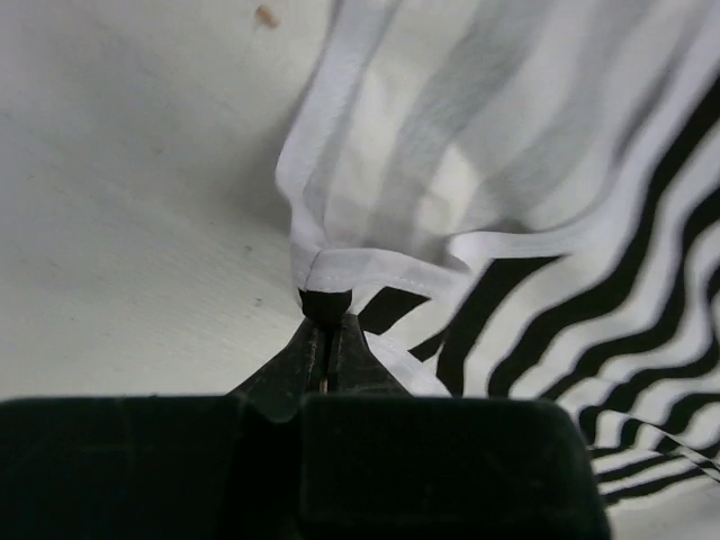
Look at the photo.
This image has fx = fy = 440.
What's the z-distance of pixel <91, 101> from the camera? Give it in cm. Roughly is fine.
13 cm
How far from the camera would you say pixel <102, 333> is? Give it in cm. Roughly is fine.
18 cm
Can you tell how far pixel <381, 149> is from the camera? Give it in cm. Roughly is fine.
15 cm
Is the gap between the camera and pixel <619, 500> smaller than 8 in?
no
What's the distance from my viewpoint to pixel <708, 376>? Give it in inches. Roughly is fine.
9 in
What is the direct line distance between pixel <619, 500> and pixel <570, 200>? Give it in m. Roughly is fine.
0.31 m
